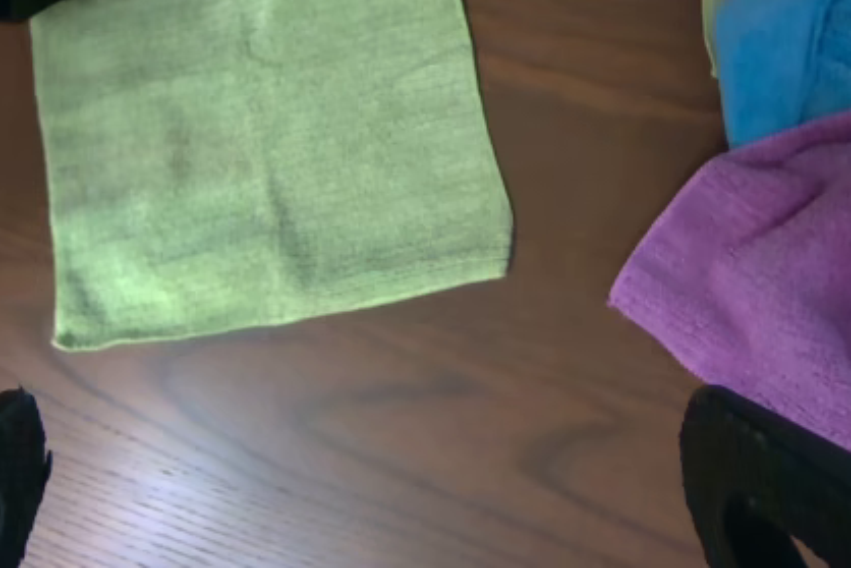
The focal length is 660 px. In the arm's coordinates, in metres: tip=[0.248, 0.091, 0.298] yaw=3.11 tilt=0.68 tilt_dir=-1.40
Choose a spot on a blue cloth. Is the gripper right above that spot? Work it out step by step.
Blue cloth: pixel (839, 39)
Spot straight below the gripper: (436, 376)
Offset right in the picture ≈ 0.219 m
Offset up in the picture ≈ 0.176 m
Picture right, in the arm's axes = (cos(yaw), sin(yaw)) = (cos(3.11), sin(3.11)) = (-1.000, 0.032)
Picture up, in the arm's axes = (-sin(yaw), cos(yaw)) = (-0.032, -1.000)
Move = offset right * picture right + offset up * picture up = 0.219 * (-1.000, 0.032) + 0.176 * (-0.032, -1.000) = (-0.225, -0.169) m
Target = tip + move = (0.248, 0.091) + (-0.225, -0.169) = (0.023, -0.078) m
Length of the move = sqrt((-0.225)^2 + (-0.169)^2) = 0.281 m
Lined up (within 0.02 m)? 0.281 >= 0.02, so no
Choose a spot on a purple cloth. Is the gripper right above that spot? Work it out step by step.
Purple cloth: pixel (817, 263)
Spot straight below the gripper: (436, 376)
Offset right in the picture ≈ 0.190 m
Offset up in the picture ≈ 0.057 m
Picture right, in the arm's axes = (cos(yaw), sin(yaw)) = (cos(3.11), sin(3.11)) = (-1.000, 0.032)
Picture up, in the arm's axes = (-sin(yaw), cos(yaw)) = (-0.032, -1.000)
Move = offset right * picture right + offset up * picture up = 0.190 * (-1.000, 0.032) + 0.057 * (-0.032, -1.000) = (-0.192, -0.051) m
Target = tip + move = (0.248, 0.091) + (-0.192, -0.051) = (0.056, 0.040) m
Length of the move = sqrt((-0.192)^2 + (-0.051)^2) = 0.199 m
Lined up (within 0.02 m)? 0.199 >= 0.02, so no
